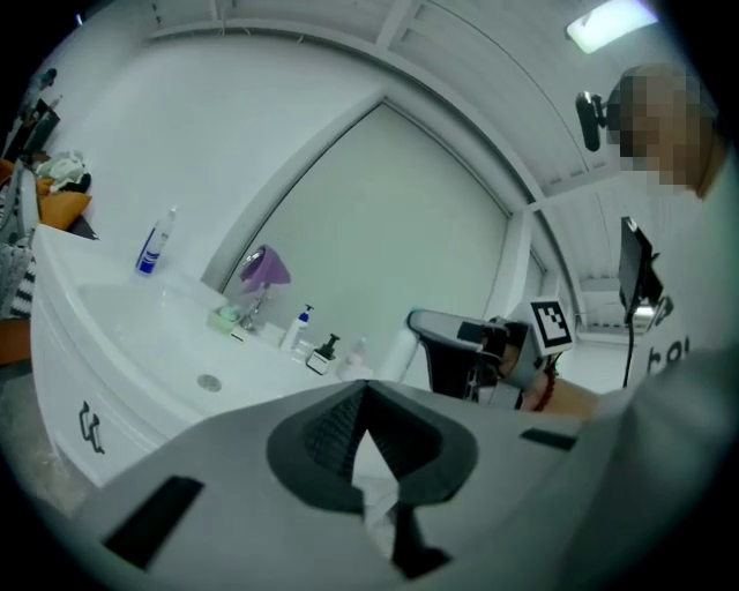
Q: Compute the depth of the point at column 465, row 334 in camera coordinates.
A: 6.3in
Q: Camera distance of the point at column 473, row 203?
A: 47.1in
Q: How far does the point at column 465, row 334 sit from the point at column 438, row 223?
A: 43.6in
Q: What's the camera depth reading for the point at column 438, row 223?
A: 41.8in
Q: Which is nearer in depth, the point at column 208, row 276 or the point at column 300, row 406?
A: the point at column 300, row 406
